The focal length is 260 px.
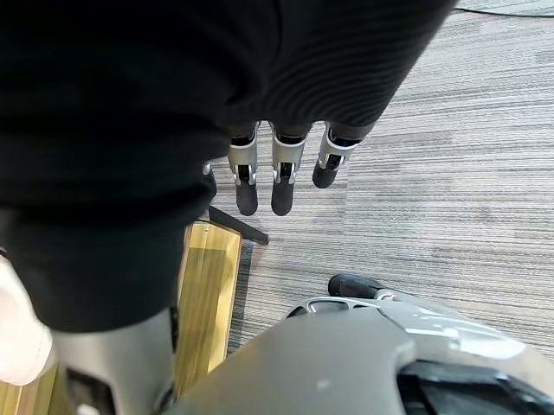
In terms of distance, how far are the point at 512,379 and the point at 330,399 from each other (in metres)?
0.072

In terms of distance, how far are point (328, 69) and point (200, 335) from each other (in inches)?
22.00

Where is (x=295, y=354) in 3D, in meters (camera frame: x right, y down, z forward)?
(0.008, 0.044, 0.084)

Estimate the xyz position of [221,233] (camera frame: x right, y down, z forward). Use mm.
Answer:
(-105, 37, 563)

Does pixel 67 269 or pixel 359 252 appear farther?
pixel 359 252

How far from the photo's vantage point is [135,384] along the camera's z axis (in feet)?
0.191

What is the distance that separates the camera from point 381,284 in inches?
20.11

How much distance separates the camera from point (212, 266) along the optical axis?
0.550m

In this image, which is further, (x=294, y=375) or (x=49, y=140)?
(x=294, y=375)

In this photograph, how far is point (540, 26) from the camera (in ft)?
1.626

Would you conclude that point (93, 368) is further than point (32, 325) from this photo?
No

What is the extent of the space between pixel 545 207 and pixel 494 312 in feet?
0.669

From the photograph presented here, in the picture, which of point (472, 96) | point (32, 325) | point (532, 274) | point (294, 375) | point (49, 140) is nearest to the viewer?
point (49, 140)

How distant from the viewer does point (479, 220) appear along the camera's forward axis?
0.476 m

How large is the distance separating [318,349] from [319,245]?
49.9 cm

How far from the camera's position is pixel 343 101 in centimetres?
7.5

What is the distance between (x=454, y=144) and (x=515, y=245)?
0.699 feet

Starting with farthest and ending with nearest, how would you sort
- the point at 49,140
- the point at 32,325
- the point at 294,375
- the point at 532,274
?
the point at 532,274 → the point at 32,325 → the point at 294,375 → the point at 49,140

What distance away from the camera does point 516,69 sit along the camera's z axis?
1.643ft

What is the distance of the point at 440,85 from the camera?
0.550m

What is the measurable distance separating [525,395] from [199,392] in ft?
0.334

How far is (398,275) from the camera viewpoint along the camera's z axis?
0.505 m

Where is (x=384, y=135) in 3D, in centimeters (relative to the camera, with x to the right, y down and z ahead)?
(25.2, -17.8, 57.2)
